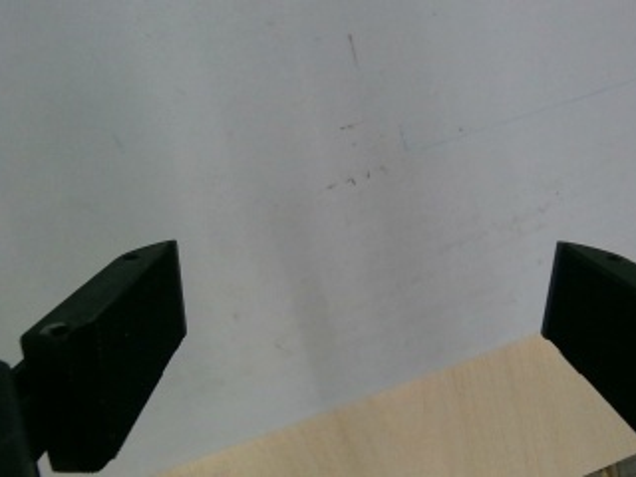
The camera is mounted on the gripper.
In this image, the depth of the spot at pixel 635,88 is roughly 0.24m.
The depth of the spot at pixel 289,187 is 0.22m.
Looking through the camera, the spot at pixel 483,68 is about 0.23m away.
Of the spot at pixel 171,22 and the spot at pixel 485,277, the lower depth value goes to the spot at pixel 171,22.
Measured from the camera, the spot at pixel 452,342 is 0.24m away.
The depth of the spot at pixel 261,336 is 0.23m.
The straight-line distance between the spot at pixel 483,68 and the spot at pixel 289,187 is 0.12m.
